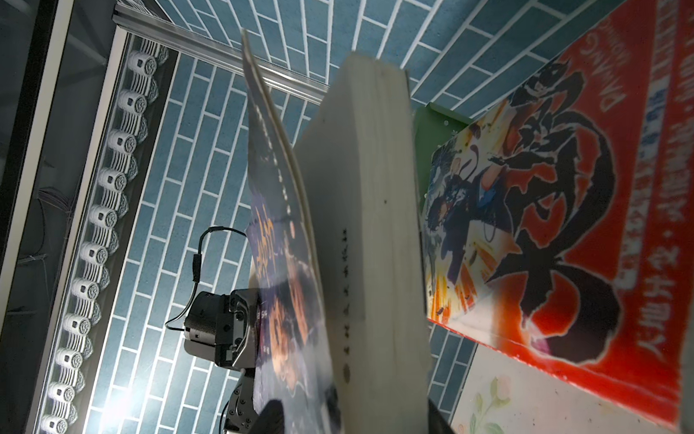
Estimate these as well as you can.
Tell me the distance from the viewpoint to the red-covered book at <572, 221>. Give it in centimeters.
Close to 12.4cm.
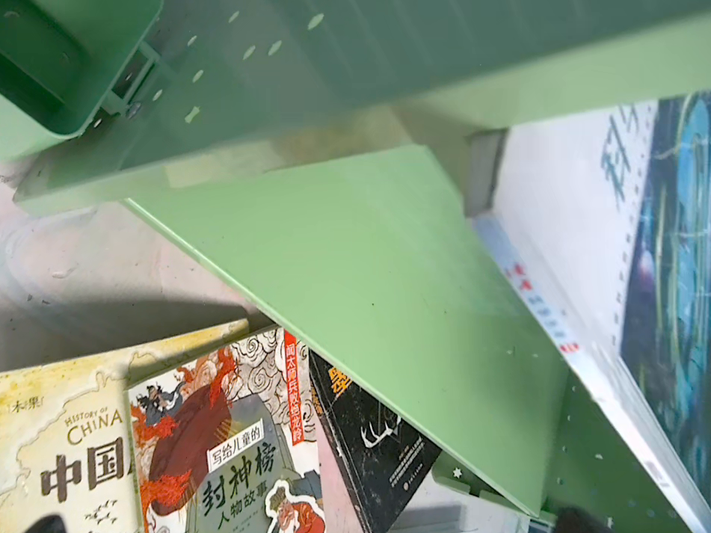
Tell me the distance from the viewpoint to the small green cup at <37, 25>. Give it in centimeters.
Close to 26.2cm.
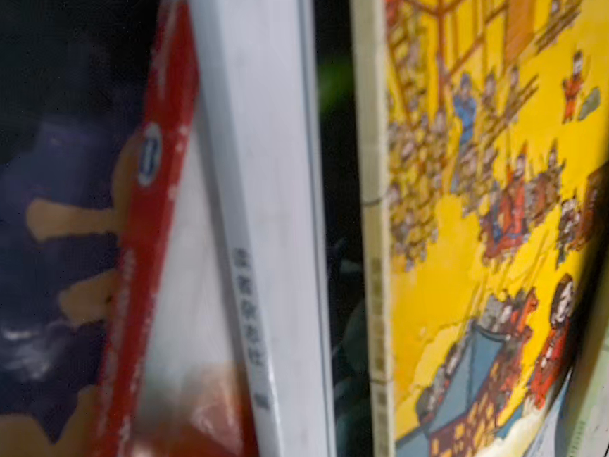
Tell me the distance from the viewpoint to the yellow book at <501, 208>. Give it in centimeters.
Close to 9.2cm.
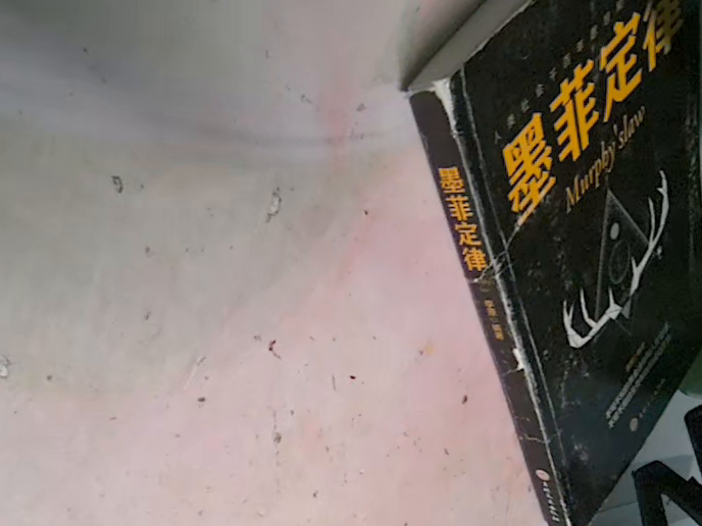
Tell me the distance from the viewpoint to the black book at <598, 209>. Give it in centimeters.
Close to 29.7cm.
